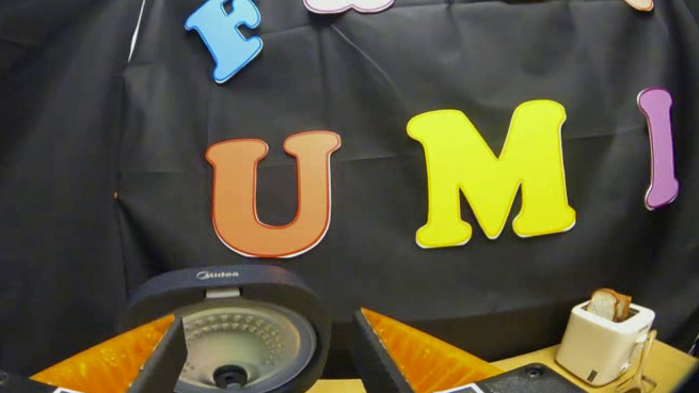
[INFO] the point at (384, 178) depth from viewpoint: 64 centimetres
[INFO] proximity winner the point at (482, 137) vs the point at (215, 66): the point at (482, 137)
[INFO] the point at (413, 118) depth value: 62 centimetres
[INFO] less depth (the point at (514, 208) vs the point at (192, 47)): the point at (514, 208)
